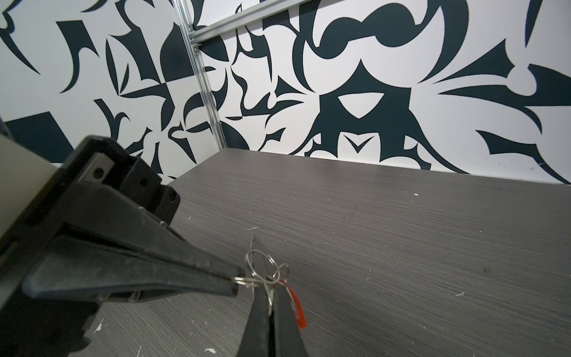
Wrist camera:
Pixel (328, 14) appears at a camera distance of 49.4 centimetres.
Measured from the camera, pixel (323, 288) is 31.1 centimetres away.
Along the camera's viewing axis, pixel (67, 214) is 8.4 centimetres out.
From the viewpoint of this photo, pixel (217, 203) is 55.2 centimetres away.
